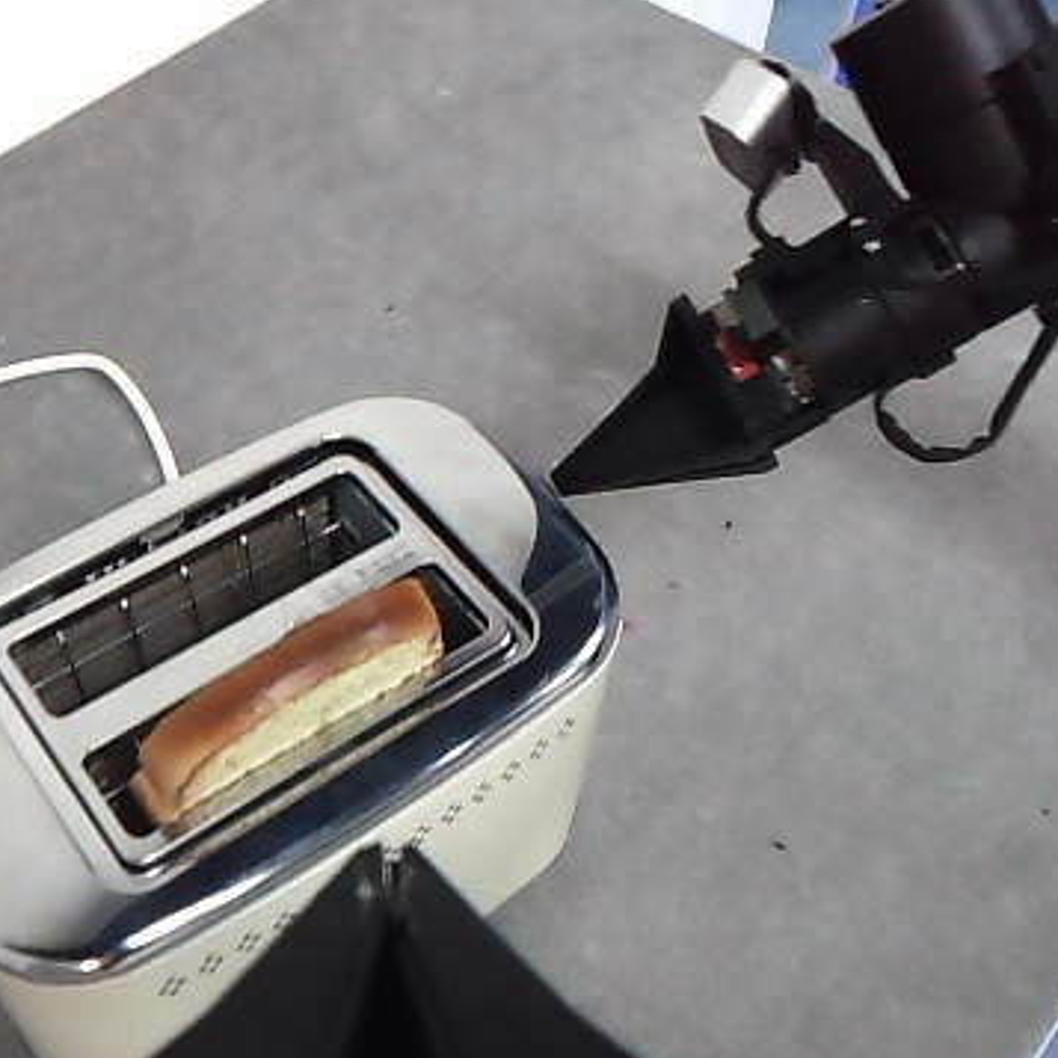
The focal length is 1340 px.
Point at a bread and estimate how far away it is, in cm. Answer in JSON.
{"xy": [374, 644], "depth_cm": 41.0}
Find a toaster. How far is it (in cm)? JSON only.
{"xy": [4, 712], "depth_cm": 43.4}
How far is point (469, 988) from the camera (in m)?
0.098
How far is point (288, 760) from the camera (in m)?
0.422
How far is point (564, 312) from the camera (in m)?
0.808
